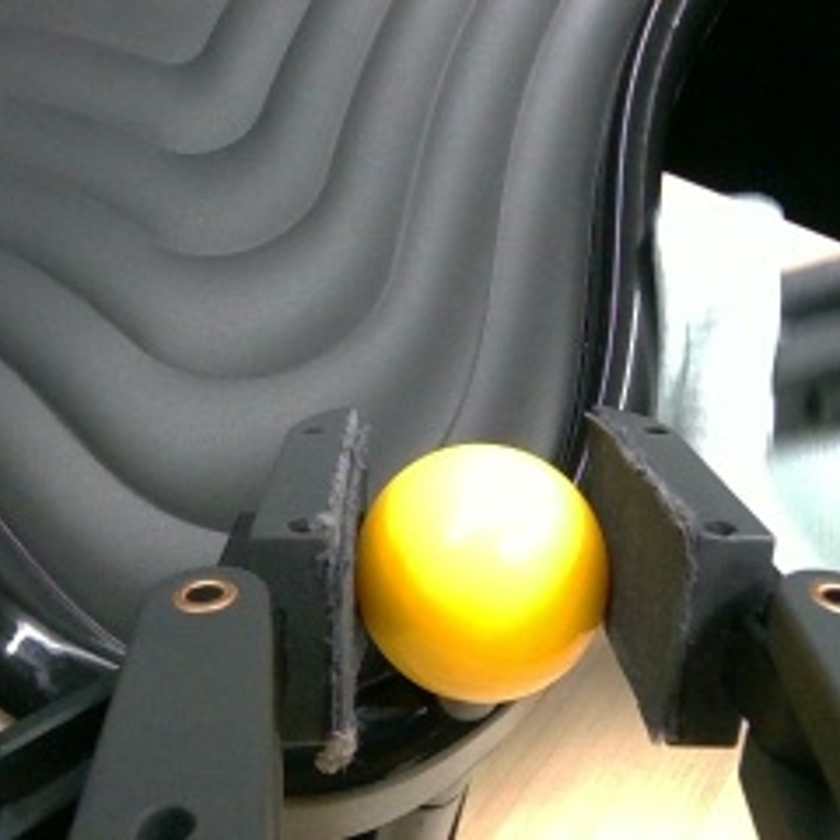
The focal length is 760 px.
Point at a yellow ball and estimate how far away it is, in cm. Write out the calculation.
Location: (481, 568)
Opposite edges: (483, 446), (483, 701)
Apparent size = 701 - 446 = 255 px
Physical size ≈ 2.9 cm
Depth = focal length · physical size / apparent size = 760 · 2.9 / 255 = 8.6 cm
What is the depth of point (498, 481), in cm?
8.7
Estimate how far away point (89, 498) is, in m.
0.121
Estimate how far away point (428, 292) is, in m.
0.160
